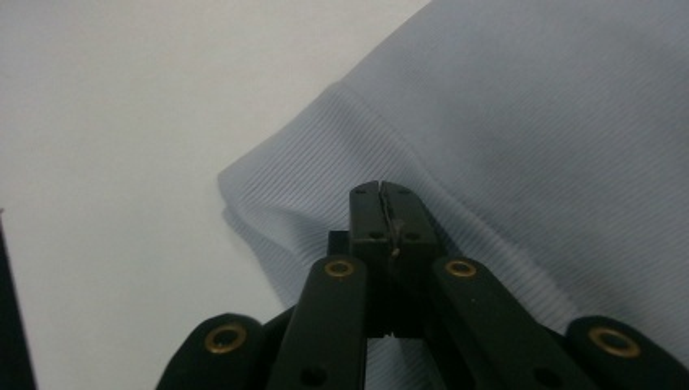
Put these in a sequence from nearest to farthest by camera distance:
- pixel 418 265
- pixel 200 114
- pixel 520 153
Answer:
pixel 418 265
pixel 520 153
pixel 200 114

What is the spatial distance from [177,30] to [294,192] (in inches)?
4.70

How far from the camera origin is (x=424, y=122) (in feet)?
0.403

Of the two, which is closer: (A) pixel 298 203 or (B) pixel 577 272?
(B) pixel 577 272

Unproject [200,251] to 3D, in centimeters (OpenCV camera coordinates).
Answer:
(-5.4, 2.1, 13.2)

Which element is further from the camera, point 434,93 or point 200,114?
point 200,114

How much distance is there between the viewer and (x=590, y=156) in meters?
0.100

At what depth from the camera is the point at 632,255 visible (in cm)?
9.1

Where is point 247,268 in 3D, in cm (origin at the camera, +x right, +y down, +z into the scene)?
(-3.4, 2.6, 12.5)

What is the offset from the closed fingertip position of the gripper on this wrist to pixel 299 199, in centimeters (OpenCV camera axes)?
(-2.3, -0.5, 0.1)

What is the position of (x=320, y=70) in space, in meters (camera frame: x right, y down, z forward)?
(-0.010, -0.053, 0.152)

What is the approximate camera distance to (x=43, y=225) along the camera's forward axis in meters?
0.146

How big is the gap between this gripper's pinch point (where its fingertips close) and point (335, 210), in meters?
0.012

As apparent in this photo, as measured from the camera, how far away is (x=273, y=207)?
11.4 centimetres

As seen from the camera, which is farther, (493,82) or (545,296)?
(493,82)

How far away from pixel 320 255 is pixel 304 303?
3.8cm

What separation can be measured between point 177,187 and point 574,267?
0.139 m

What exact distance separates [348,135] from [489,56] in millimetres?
65

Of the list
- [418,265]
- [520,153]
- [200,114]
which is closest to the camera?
[418,265]

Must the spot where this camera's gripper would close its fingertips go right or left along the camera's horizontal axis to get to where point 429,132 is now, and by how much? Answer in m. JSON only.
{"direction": "right", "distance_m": 0.021}

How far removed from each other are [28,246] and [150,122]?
0.228ft

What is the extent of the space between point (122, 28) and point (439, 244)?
0.192m

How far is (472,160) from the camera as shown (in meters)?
0.113

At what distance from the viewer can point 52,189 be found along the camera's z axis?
0.151 metres

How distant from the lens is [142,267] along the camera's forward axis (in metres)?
0.133

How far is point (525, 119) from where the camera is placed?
110 mm

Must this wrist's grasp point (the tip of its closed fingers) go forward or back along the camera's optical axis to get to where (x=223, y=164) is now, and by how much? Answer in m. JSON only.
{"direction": "forward", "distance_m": 0.031}
